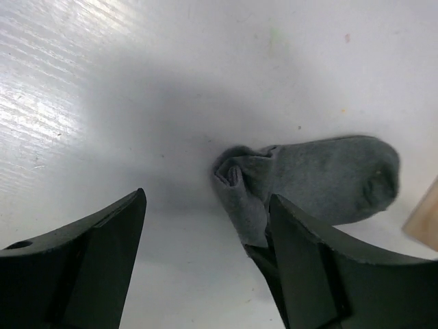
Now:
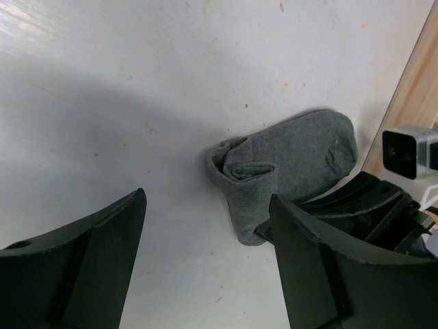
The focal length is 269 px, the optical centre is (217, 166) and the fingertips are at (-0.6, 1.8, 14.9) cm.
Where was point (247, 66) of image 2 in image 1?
[305, 92]
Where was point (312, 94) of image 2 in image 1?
[369, 122]
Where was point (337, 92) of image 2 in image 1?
[398, 123]
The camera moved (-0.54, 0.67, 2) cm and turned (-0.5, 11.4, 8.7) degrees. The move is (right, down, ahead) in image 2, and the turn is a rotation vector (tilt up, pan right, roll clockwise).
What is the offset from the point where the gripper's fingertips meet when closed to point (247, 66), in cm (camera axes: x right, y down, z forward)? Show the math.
Match in image 1: (305, 92)
Lens distortion: small
Corrected for the turn = (305, 92) rotated by (0.5, -11.4, -8.7) degrees = (237, 84)
Shift in y = 84 - 66 = 18 px
Pixels from centre = 84 - 166 = -82 px
Depth = (focal length * move down - pixels from centre * move ahead) / shift = (269 * 0.67 - (-82) * 2) / 18 = (180.23 - (-164)) / 18 = 344.23 / 18 = 19.1 cm
Right of the camera = (x - centre x) * depth / focal length = (247 - 217) * 19.1 / 269 = 2.1 cm
Down from the camera = (y - centre y) * depth / focal length = (66 - 166) * 19.1 / 269 = -7.1 cm
From the fingertips = (right, down, depth) - fingertips = (2.1, -7.1, 19.1) - (-0.6, 1.8, 14.9) = (2.7, -8.9, 4.2) cm
Between the fingers? no
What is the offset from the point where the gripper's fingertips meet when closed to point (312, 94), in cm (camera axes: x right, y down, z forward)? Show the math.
Match in image 1: (369, 122)
Lens distortion: small, but the parallax is too slight for a reliable depth
Depth by eye ≈ 24.0 cm
Right of the camera = (x - centre x) * depth / focal length = (312 - 217) * 24.0 / 269 = 8.5 cm
Down from the camera = (y - centre y) * depth / focal length = (94 - 166) * 24.0 / 269 = -6.4 cm
From the fingertips = (right, down, depth) - fingertips = (8.5, -6.4, 24.0) - (-0.6, 1.8, 14.9) = (9.1, -8.2, 9.1) cm
Between the fingers? no
